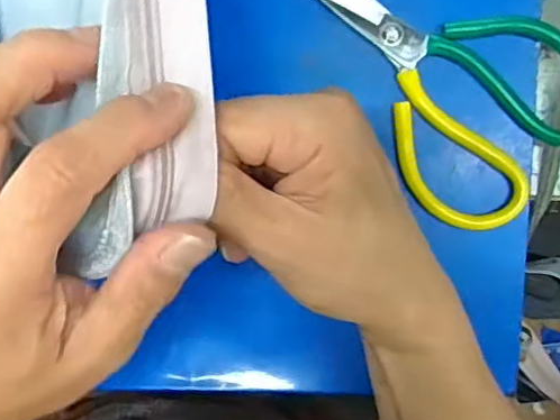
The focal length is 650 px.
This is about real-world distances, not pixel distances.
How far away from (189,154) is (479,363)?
0.552ft

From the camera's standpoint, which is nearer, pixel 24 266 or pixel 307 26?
pixel 24 266

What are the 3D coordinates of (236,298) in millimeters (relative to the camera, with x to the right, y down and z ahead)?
(-26, 56, 408)

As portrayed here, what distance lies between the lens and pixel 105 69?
0.210 meters

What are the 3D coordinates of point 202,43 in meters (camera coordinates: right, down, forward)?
(-0.024, -0.054, 0.223)

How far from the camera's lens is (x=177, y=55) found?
0.222 meters

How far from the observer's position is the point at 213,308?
409mm

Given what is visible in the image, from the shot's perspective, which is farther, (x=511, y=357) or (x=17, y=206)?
(x=511, y=357)

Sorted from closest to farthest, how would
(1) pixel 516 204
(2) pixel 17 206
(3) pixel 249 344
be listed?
(2) pixel 17 206, (1) pixel 516 204, (3) pixel 249 344

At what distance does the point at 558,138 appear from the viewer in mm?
368

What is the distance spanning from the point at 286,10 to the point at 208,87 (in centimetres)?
18.4

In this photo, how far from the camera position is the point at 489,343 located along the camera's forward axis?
15.04 inches

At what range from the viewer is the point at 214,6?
394 mm

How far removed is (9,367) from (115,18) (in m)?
0.114

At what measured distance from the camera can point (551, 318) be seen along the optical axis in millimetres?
797

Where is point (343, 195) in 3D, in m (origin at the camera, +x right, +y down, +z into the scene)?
(0.023, -0.004, 0.230)

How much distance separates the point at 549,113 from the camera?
1.289ft

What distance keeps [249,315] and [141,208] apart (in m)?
0.207

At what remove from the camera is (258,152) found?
0.233 metres

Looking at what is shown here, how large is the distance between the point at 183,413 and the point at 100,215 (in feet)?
0.829

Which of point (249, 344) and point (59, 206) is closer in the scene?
point (59, 206)

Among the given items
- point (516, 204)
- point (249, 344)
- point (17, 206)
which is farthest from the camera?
point (249, 344)

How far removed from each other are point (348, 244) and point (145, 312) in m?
0.074
